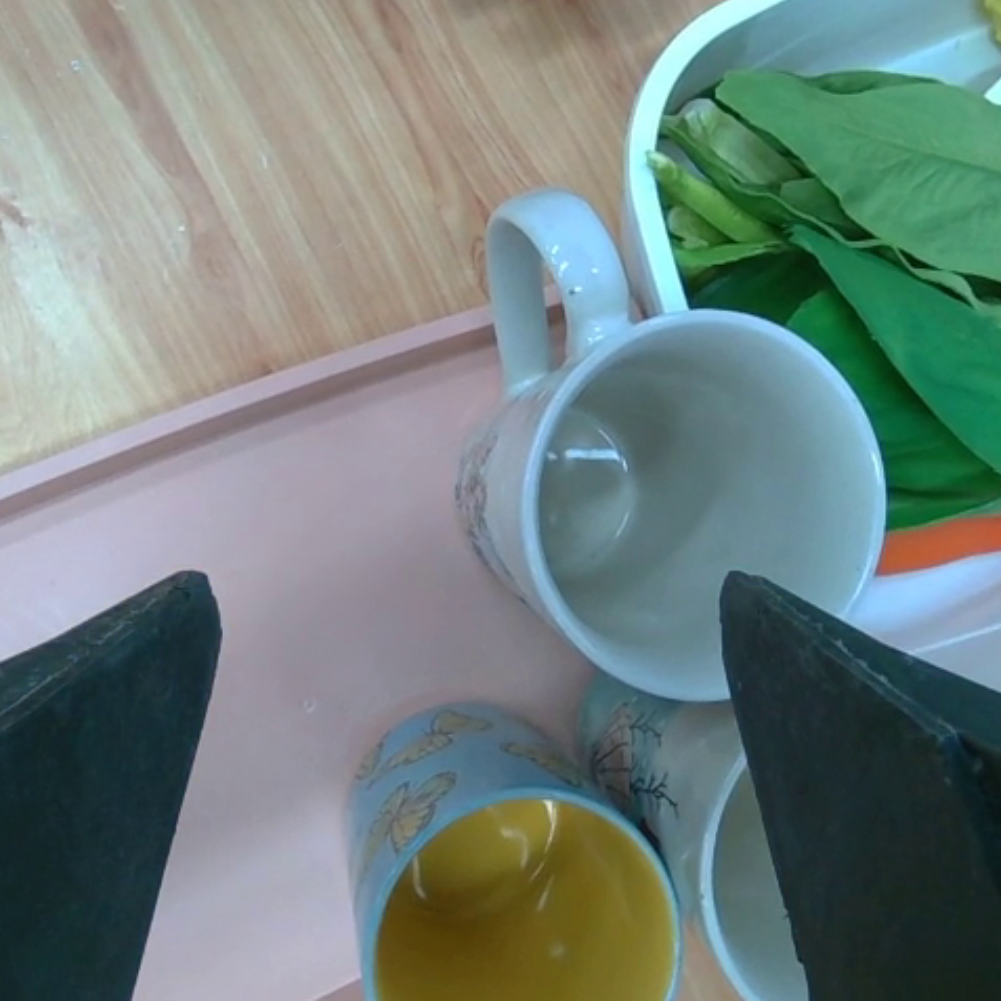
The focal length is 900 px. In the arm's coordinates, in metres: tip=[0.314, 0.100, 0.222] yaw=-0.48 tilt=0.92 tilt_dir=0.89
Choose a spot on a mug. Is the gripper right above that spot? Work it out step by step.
Mug: pixel (668, 460)
Where the gripper would land: (338, 548)
Gap right in the image: about 0.112 m
Gap up in the image: about 0.031 m
Image right, in the arm's axes = (cos(yaw), sin(yaw)) = (cos(-0.48), sin(-0.48)) = (0.887, -0.462)
Image up, in the arm's axes = (-sin(yaw), cos(yaw)) = (0.462, 0.887)
Move = gap right * image right + gap up * image up = 0.112 * (0.887, -0.462) + 0.031 * (0.462, 0.887) = (0.114, -0.024) m
Target = tip + move = (0.314, 0.100) + (0.114, -0.024) = (0.428, 0.076) m
Length of the move = sqrt(0.114^2 + (-0.024)^2) = 0.116 m
Lined up (within 0.02 m)? 0.116 >= 0.02, so no
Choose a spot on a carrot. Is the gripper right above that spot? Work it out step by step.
Carrot: pixel (972, 544)
Where the gripper would land: (338, 548)
Gap right in the image: about 0.257 m
Gap up in the image: about -0.002 m
Image right, in the arm's axes = (cos(yaw), sin(yaw)) = (cos(-0.48), sin(-0.48)) = (0.887, -0.462)
Image up, in the arm's axes = (-sin(yaw), cos(yaw)) = (0.462, 0.887)
Move = gap right * image right + gap up * image up = 0.257 * (0.887, -0.462) + (-0.002) * (0.462, 0.887) = (0.227, -0.121) m
Target = tip + move = (0.314, 0.100) + (0.227, -0.121) = (0.541, -0.021) m
Length of the move = sqrt(0.227^2 + (-0.121)^2) = 0.257 m
Lined up (within 0.02 m)? 0.257 >= 0.02, so no
